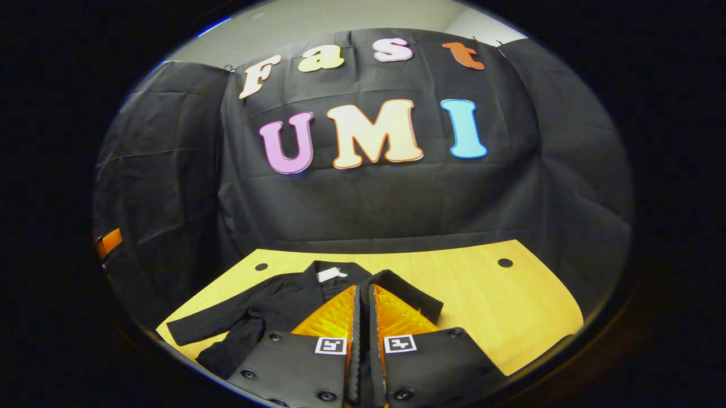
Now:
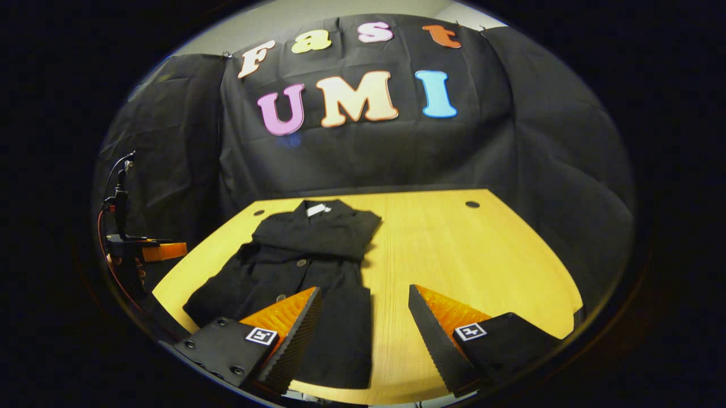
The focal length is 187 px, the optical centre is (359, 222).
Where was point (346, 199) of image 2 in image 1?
[364, 259]
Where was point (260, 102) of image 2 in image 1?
[262, 131]
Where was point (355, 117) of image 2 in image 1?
[373, 157]
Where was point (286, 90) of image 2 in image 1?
[292, 119]
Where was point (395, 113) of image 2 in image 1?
[419, 154]
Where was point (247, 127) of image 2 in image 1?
[248, 161]
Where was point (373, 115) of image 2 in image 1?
[394, 156]
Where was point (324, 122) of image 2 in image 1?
[337, 163]
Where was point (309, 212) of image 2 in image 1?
[321, 277]
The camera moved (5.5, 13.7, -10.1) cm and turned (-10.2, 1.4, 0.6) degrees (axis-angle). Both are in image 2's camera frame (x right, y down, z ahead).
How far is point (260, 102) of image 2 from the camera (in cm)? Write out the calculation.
Same point in image 1: (262, 131)
Lens distortion: too large to triangulate
Estimated depth: about 72.1 cm
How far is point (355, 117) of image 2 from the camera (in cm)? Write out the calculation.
Same point in image 1: (373, 157)
Lens distortion: too large to triangulate
Estimated depth: about 74.7 cm
